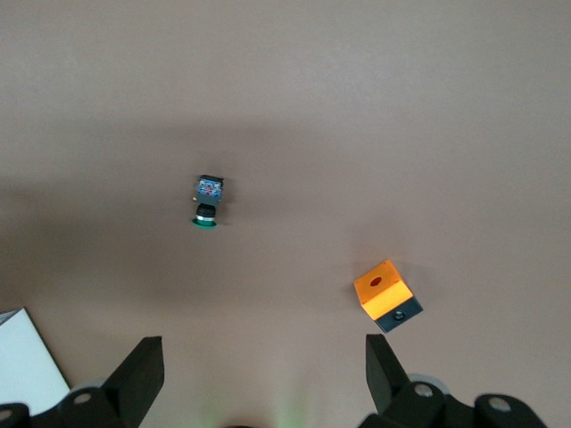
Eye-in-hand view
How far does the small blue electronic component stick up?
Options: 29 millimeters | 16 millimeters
29 millimeters
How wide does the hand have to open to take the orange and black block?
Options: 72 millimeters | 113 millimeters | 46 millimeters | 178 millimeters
72 millimeters
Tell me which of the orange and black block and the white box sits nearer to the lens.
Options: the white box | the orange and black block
the orange and black block
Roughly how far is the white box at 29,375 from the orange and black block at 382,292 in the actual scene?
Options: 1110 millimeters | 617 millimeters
617 millimeters
